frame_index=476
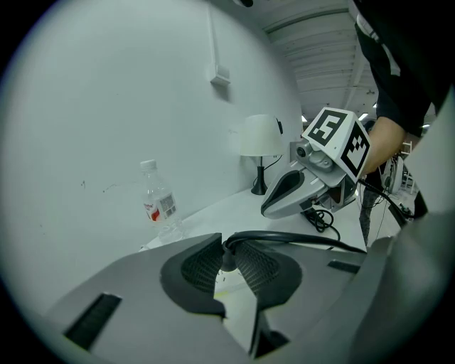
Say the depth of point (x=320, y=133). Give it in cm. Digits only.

11.0

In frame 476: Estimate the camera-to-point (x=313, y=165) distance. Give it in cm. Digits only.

12.7

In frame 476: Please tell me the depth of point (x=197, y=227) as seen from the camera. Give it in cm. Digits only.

32.0

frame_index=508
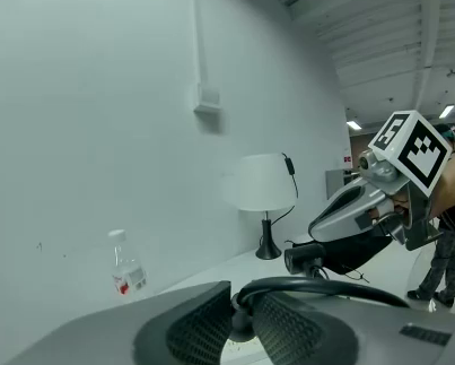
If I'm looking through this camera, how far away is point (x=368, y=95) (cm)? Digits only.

269.8

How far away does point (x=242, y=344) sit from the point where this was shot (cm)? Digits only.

20.5

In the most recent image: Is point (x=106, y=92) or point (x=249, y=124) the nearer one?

point (x=106, y=92)

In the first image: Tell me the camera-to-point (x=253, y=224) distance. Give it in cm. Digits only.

31.4

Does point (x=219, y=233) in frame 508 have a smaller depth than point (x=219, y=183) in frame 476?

No

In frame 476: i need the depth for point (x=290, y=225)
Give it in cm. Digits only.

27.9

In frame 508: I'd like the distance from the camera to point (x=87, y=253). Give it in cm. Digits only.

33.5

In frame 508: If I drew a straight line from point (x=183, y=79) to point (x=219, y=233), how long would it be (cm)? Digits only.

54.0

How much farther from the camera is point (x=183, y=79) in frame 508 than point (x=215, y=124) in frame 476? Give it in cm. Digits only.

11.7

